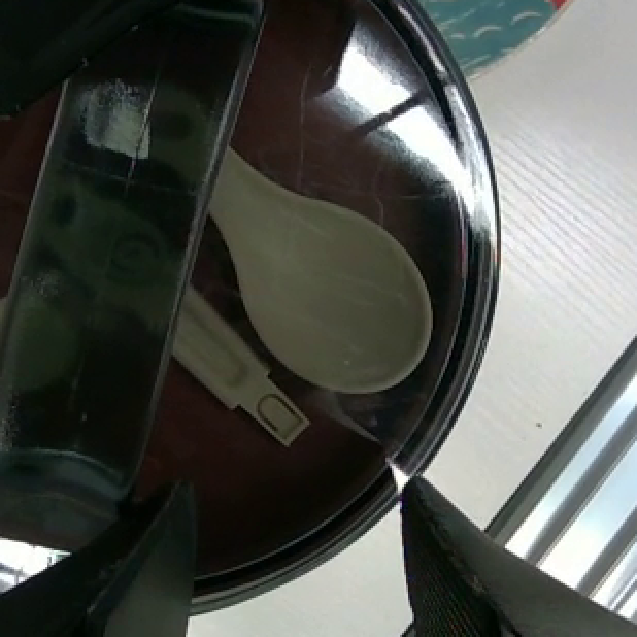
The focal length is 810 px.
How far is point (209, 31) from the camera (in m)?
0.113
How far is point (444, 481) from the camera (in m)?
0.350
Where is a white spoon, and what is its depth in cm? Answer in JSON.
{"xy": [332, 291], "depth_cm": 16.4}
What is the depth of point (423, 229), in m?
0.161
